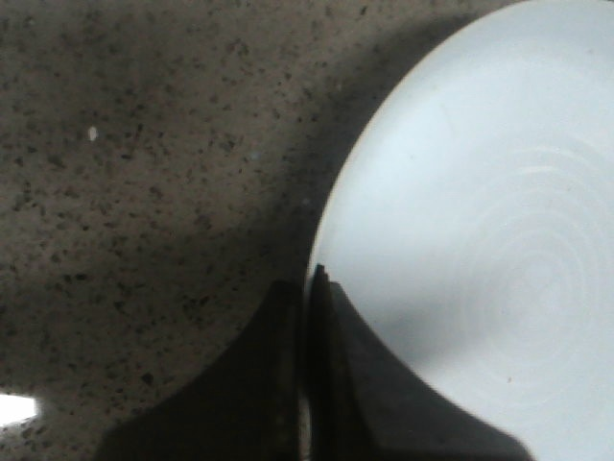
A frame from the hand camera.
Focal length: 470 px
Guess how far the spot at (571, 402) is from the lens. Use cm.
17.2
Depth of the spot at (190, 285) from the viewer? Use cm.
13.1
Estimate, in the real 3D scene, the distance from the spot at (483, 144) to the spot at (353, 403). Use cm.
11.2
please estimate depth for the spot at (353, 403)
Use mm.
67
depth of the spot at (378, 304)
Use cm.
14.3
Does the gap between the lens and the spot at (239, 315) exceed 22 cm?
No
